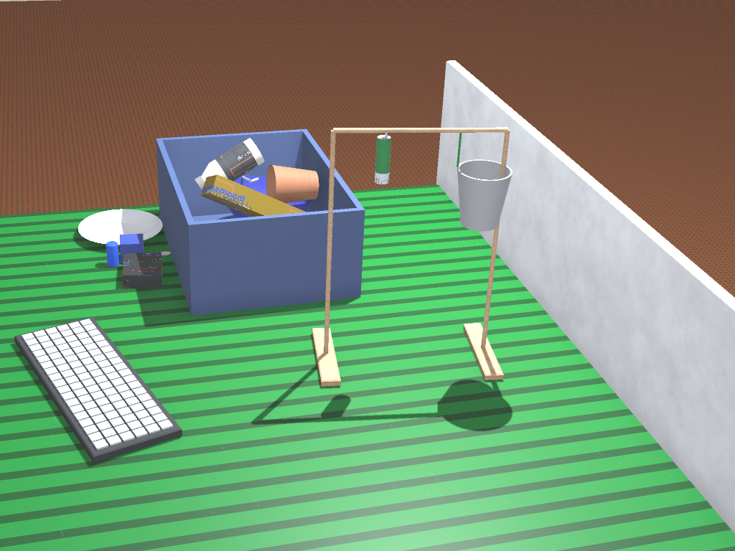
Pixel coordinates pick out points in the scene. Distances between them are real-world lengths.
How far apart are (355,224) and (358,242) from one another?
0.116 feet

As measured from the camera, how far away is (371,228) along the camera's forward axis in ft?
7.126

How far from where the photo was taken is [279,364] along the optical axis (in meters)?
1.710

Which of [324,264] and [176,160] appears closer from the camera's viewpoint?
[324,264]

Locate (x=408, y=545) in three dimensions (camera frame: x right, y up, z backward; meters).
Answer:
(0.052, -0.339, -1.355)

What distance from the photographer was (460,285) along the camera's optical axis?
77.67 inches

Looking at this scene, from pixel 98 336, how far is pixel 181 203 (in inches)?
10.48

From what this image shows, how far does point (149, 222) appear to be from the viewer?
2121mm

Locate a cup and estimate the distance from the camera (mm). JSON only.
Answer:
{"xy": [481, 194], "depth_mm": 1572}

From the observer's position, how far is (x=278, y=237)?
181.3cm

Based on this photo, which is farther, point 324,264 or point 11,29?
point 11,29

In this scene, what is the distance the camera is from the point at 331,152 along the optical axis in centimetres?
156.3

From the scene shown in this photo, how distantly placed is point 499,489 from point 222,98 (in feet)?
11.697

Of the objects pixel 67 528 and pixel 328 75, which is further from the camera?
pixel 328 75

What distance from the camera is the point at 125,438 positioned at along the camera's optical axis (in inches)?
58.89

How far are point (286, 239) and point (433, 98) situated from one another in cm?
319.5

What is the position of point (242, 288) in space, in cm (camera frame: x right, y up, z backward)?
(-21.3, -2.3, -183.8)

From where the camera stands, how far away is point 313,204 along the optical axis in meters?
2.139
